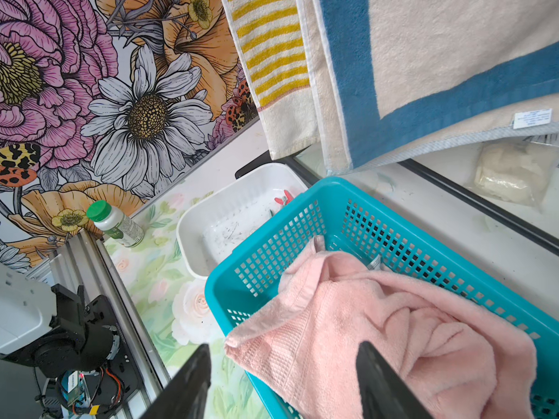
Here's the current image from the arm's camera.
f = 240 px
Which way should the end effector shift to line up with the teal basket at 377,237, left or right?
a: left b: right
b
The pink towel at 462,358 left of the gripper?
a: Yes b: No
b
How far does the arm still need to advance before the fingertips are even with the pink towel at 462,358?
a: 36.5 centimetres b: 15.1 centimetres c: 23.5 centimetres d: 9.7 centimetres
d
How far is the teal basket at 377,237 in front of your fingers, counting only the direction they point?
a: 40.2 centimetres b: 14.8 centimetres c: 24.4 centimetres d: 66.3 centimetres
c
